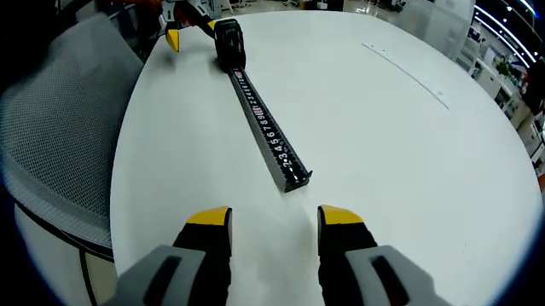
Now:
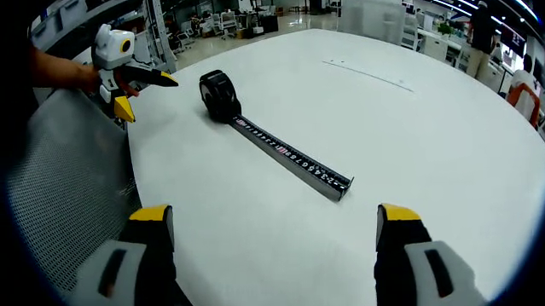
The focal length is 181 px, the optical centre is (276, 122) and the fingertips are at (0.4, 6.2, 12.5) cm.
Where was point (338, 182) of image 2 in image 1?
[293, 170]
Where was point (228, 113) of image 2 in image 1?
[228, 63]
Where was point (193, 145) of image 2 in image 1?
[187, 82]
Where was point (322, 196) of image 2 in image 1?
[271, 178]
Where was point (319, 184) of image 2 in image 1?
[272, 162]
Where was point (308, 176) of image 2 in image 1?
[267, 148]
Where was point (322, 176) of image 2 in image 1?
[281, 154]
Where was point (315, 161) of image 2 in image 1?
[283, 135]
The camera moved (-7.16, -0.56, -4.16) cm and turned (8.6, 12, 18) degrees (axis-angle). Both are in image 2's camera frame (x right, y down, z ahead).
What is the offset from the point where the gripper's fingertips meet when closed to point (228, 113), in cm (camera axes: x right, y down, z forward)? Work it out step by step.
In image 1: (228, 63)
Lens distortion: small
Corrected for the turn = (228, 63) rotated by (-8.6, -12, -18) degrees = (174, 112)
Disparity in x = 174 - 228 = -54 px
Pixels from centre = 174 - 276 = -102 px
Depth = (focal length * move right - pixels from centre * move ahead) / disparity = (181 * (-7.16) - (-102) * (-4.16)) / (-54) = (-1295.96 - 424.32) / (-54) = -1720.28 / (-54) = 31.9 cm
Right of the camera ≈ -8.8 cm
Down from the camera ≈ -1.6 cm
From the fingertips = (right, down, depth) - fingertips = (-8.8, -1.6, 31.9) - (0.4, 6.2, 12.5) = (-9.2, -7.8, 19.4) cm
Between the fingers? no
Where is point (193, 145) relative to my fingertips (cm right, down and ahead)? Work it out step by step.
In image 1: (187, 82)
Lens distortion: too large to triangulate
Estimated depth ≈ 28.3 cm
Right of the camera ≈ -14.3 cm
Down from the camera ≈ 3.9 cm
From the fingertips = (right, down, depth) - fingertips = (-14.3, 3.9, 28.3) - (0.4, 6.2, 12.5) = (-14.7, -2.3, 15.8) cm
Between the fingers? no
